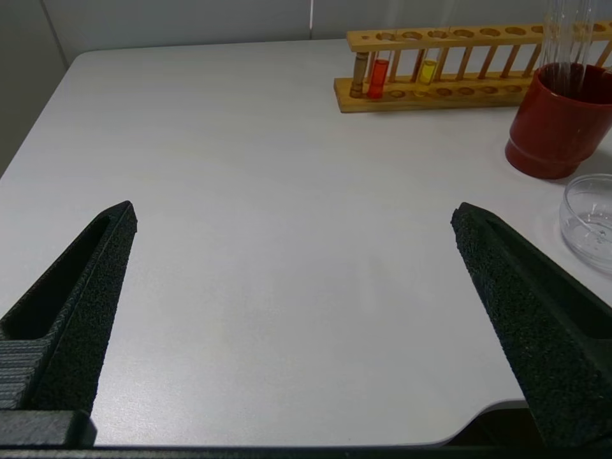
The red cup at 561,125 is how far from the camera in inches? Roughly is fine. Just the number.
15
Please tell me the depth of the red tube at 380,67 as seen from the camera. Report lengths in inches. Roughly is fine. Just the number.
19
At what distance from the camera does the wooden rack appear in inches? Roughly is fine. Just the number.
20
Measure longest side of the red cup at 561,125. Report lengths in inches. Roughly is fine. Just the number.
5
